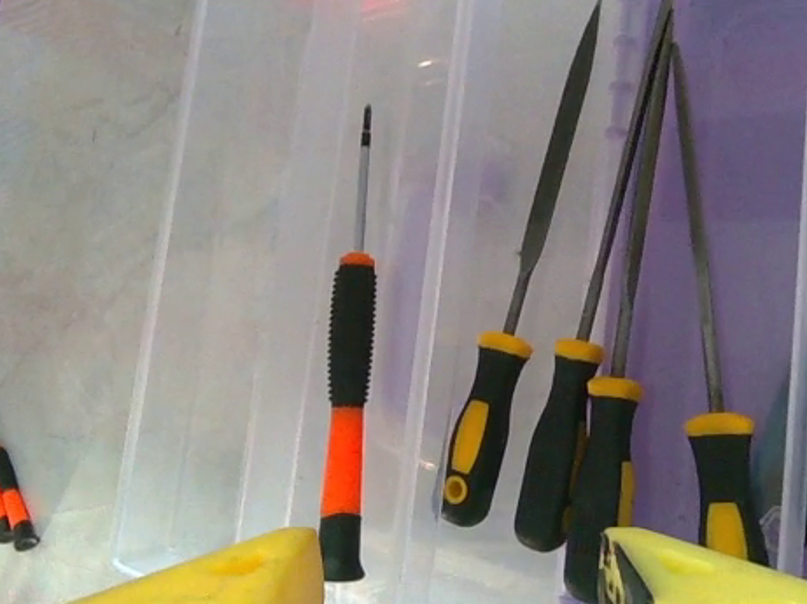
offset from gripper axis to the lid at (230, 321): 13.4 centimetres left and 11.9 centimetres down.
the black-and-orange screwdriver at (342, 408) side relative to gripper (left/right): Left.
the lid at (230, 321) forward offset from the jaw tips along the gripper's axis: 29.8 centimetres.
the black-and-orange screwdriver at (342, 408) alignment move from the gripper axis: 3.3 centimetres left and 4.4 centimetres down.
